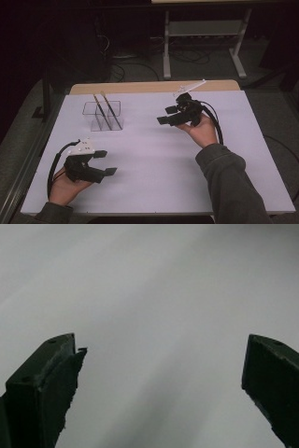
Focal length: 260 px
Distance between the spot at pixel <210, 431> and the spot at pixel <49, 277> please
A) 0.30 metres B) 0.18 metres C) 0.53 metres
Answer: B)
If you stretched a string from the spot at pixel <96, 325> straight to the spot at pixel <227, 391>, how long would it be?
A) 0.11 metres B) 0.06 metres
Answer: A)
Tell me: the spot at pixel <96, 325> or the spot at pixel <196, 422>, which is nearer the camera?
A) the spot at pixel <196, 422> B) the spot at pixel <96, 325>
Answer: A)
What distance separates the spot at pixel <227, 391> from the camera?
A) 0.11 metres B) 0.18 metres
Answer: B)
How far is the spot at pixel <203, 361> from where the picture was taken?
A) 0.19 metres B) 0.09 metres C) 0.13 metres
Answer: A)
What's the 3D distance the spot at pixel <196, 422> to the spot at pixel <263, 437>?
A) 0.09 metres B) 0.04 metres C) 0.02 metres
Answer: B)
